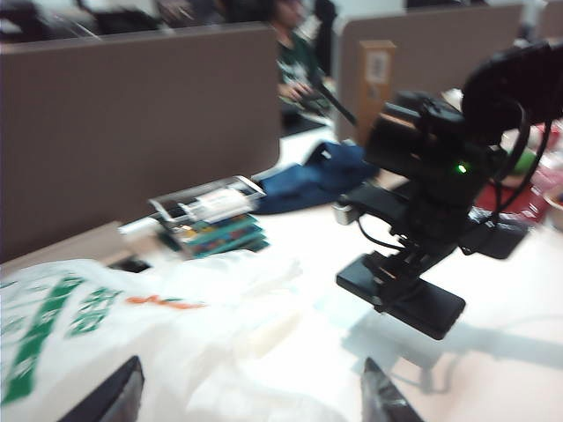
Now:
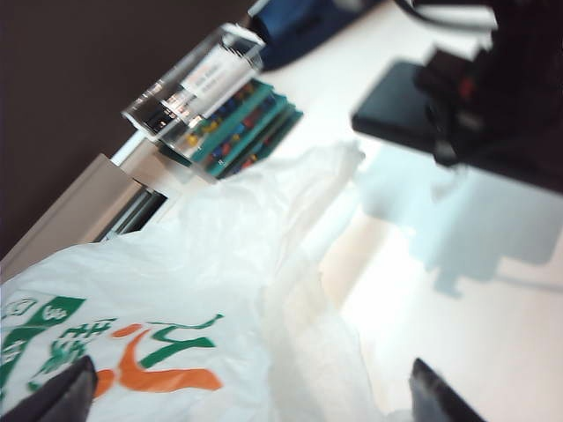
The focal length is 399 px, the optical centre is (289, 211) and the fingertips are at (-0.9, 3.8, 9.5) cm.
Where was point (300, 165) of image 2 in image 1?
[264, 260]
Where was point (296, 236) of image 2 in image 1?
[249, 297]
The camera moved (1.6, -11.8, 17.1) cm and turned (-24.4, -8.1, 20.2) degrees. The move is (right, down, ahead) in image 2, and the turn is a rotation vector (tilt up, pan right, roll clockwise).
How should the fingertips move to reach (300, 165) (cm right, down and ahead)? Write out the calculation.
In image 1: (264, 260)
Lens distortion: small
With the camera's turn undone = (264, 260) rotated by (24.4, 8.1, -20.2) degrees = (309, 85)
Shift in y = 85 - 165 = -80 px
Pixels from centre = 85 - 211 = -126 px
Depth = (focal length * move down - pixels from centre * move ahead) / shift = (399 * (-11.8) - (-126) * 17.1) / (-80) = (-4708.2 - (-2154.6)) / (-80) = -2553.6 / (-80) = 31.9 cm
Right of the camera = (x - centre x) * depth / focal length = (300 - 289) * 31.9 / 399 = 0.9 cm
Down from the camera = (y - centre y) * depth / focal length = (165 - 211) * 31.9 / 399 = -3.7 cm
From the fingertips = (right, down, depth) - fingertips = (0.9, -3.7, 31.9) - (-0.9, 3.8, 9.5) = (1.8, -7.5, 22.4) cm
Is that point where the fingertips would close? no
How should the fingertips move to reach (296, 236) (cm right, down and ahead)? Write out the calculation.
In image 1: (249, 297)
Lens distortion: small
With the camera's turn undone = (249, 297) rotated by (24.4, 8.1, -20.2) degrees = (307, 126)
Shift in y = 126 - 236 = -110 px
Pixels from centre = 126 - 211 = -85 px
Depth = (focal length * move down - pixels from centre * move ahead) / shift = (399 * (-11.8) - (-85) * 17.1) / (-110) = (-4708.2 - (-1453.5)) / (-110) = -3254.7 / (-110) = 29.6 cm
Right of the camera = (x - centre x) * depth / focal length = (296 - 289) * 29.6 / 399 = 0.5 cm
Down from the camera = (y - centre y) * depth / focal length = (236 - 211) * 29.6 / 399 = 1.9 cm
From the fingertips = (right, down, depth) - fingertips = (0.5, 1.9, 29.6) - (-0.9, 3.8, 9.5) = (1.4, -1.9, 20.1) cm
Is that point where the fingertips would close? no
